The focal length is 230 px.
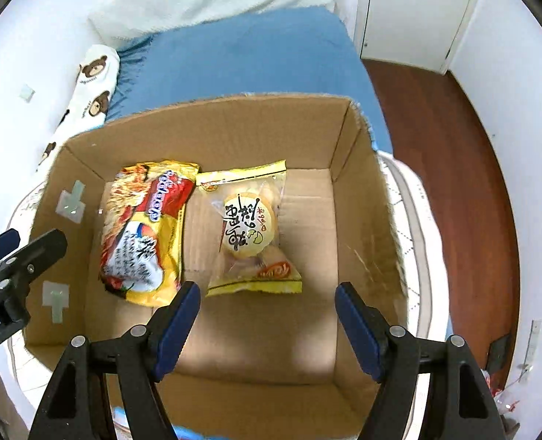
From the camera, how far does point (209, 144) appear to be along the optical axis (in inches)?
8.50

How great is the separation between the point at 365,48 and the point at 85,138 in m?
1.820

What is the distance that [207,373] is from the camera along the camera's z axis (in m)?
0.189

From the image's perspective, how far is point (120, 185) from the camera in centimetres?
22.4

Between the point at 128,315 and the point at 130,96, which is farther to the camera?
the point at 130,96

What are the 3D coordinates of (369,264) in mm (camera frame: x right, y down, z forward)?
(72, 33, 153)

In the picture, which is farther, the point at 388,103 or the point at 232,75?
the point at 388,103

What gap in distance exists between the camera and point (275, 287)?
0.649 feet

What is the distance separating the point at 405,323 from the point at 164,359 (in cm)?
12.4

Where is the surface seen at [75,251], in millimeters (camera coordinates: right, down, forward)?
(-253, 40, 210)

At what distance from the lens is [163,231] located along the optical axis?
21.2 cm

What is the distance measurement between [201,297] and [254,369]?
0.300 ft

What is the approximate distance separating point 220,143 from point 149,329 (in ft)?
0.616

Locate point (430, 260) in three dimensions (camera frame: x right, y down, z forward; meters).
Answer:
(0.195, 0.048, 0.224)

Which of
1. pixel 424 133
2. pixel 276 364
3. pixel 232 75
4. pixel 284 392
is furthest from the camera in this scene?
pixel 424 133

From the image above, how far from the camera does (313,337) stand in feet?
0.652

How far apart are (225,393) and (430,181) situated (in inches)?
50.79

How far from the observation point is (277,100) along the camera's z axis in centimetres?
16.7

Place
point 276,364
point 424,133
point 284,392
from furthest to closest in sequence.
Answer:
point 424,133
point 276,364
point 284,392

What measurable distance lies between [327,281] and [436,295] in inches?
5.62

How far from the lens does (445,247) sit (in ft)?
2.958

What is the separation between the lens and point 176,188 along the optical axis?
0.745ft

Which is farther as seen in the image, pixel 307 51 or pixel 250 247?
pixel 307 51
